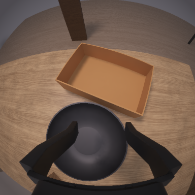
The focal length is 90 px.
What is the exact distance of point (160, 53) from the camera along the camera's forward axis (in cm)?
126.4

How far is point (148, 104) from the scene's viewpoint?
238 millimetres

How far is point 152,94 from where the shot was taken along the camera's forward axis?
0.245m

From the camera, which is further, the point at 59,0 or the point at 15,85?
the point at 59,0

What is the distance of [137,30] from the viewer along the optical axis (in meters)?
1.478

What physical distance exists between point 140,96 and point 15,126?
0.446 m

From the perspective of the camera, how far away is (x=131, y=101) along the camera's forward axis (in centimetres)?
24.1

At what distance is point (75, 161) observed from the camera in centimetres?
19.7

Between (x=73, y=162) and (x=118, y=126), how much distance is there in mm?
147

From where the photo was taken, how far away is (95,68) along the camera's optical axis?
0.280m

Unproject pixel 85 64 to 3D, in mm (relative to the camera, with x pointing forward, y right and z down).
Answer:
(287, -37, -104)

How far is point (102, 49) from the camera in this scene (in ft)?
0.796

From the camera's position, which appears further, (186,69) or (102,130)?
(186,69)

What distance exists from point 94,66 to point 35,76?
22.7 centimetres

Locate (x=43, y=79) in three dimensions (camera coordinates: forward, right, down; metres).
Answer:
(0.290, -0.191, -0.065)

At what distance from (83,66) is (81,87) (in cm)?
7.2
